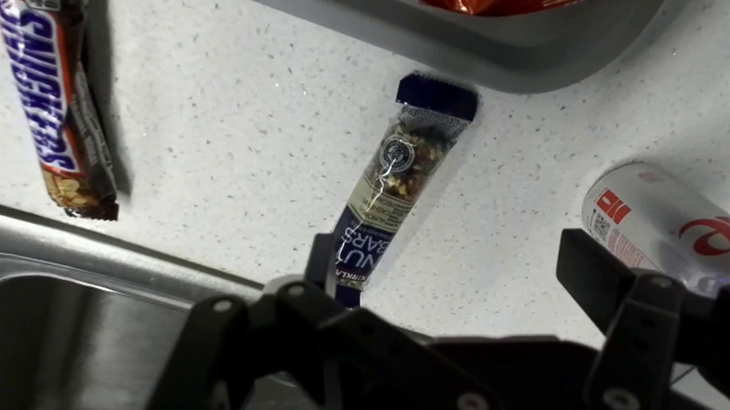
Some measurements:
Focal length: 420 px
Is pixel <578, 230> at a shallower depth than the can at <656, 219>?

Yes

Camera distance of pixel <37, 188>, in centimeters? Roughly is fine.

Around 24 centimeters

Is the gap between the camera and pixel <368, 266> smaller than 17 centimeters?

No

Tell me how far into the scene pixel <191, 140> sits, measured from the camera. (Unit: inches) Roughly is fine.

Around 9 inches

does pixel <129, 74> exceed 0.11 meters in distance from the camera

Yes

